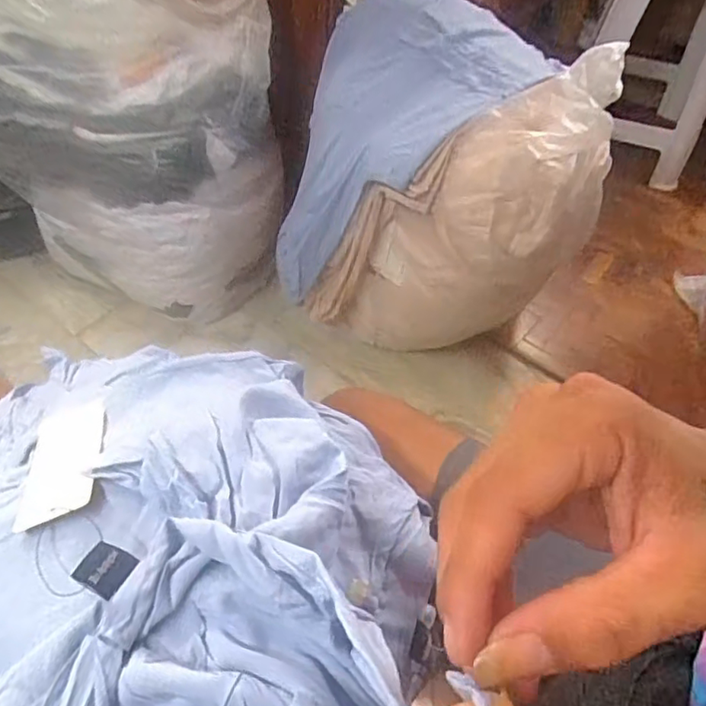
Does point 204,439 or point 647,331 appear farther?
point 647,331

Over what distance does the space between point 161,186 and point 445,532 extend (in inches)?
38.54

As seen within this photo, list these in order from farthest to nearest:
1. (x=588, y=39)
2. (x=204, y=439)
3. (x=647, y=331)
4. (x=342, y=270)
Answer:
1. (x=588, y=39)
2. (x=647, y=331)
3. (x=342, y=270)
4. (x=204, y=439)

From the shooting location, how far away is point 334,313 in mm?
1197

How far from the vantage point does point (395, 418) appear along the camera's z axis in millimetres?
567

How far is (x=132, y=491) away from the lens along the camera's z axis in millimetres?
343

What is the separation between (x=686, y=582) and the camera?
170mm

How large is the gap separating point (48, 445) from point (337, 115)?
833mm

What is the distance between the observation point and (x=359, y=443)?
0.471 m

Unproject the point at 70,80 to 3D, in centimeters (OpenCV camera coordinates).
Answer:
(-46.7, -45.0, 94.9)

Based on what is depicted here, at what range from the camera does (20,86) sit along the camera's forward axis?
96.0 cm

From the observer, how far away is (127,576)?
28.9cm

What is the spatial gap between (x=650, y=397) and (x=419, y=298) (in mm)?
571

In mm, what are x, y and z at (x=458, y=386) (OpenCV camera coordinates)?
(221, 72, 1255)

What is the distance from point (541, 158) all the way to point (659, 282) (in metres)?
0.722

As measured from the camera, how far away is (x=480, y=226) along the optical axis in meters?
0.954

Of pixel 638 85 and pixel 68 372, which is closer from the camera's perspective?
pixel 68 372

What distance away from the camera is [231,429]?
36.6 centimetres

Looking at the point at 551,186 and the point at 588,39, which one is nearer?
the point at 551,186

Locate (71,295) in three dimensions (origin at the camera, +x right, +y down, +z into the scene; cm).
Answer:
(-65.3, -13.2, 132.9)

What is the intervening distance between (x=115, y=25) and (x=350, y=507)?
830mm

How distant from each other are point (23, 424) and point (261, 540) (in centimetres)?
27.3

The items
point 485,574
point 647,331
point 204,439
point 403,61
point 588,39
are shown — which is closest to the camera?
point 485,574
